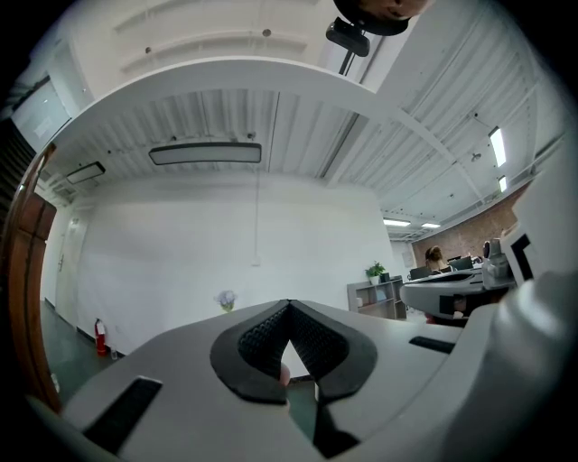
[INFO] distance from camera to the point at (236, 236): 142 cm.
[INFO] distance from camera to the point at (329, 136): 135 cm.
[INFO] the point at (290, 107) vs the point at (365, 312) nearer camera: The point at (290, 107).
